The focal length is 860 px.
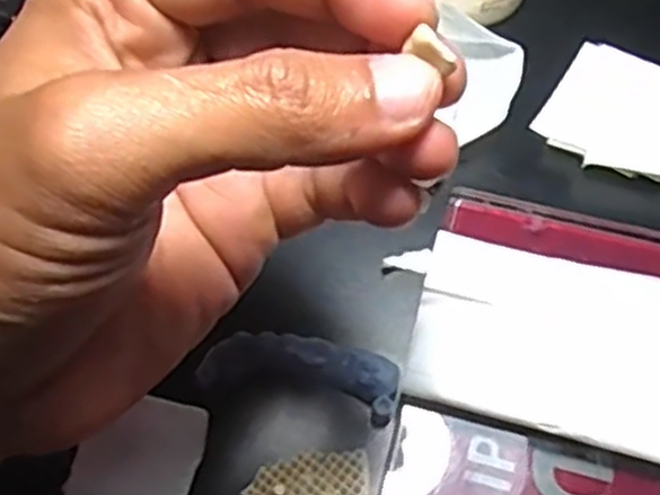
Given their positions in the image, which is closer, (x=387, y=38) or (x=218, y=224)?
(x=387, y=38)

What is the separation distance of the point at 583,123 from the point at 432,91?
174 millimetres

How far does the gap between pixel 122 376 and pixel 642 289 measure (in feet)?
0.55

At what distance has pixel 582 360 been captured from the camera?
0.858 feet

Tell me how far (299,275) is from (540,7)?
0.515 ft

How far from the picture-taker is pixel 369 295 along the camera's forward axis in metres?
0.29

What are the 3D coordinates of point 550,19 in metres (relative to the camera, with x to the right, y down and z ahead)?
(0.089, -0.092, 0.340)

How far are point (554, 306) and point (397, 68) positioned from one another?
138 millimetres

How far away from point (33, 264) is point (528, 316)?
0.541 feet

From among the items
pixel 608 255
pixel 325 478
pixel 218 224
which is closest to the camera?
pixel 218 224

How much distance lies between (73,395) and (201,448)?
8.7cm

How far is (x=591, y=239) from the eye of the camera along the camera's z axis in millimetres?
286

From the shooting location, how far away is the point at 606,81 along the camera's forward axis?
12.44 inches

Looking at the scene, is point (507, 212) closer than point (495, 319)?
No

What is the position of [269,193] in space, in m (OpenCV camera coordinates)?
(-0.014, -0.013, 0.201)

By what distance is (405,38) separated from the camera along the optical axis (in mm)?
156

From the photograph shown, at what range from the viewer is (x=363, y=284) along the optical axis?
0.29 meters

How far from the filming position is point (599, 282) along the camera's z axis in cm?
27.4

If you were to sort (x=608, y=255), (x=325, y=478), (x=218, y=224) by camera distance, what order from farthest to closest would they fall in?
1. (x=608, y=255)
2. (x=325, y=478)
3. (x=218, y=224)

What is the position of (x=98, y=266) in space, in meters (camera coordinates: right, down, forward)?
(-0.039, 0.003, 0.148)

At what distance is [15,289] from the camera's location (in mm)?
145

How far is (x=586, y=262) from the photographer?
0.910 ft

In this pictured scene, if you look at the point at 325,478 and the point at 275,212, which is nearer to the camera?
the point at 275,212
